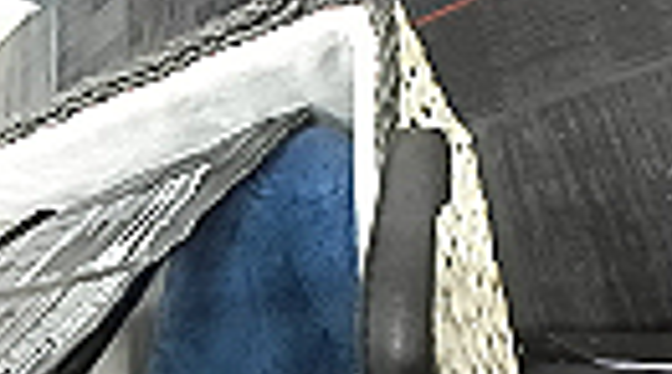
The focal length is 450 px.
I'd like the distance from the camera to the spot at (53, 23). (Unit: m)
1.925 m.

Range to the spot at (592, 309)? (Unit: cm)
69.4 cm.

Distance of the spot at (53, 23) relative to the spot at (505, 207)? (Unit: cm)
208.6 cm.

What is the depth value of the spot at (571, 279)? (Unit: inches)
28.1 in.

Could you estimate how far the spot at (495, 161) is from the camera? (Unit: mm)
799 mm.

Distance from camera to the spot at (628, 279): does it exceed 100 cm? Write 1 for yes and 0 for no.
0

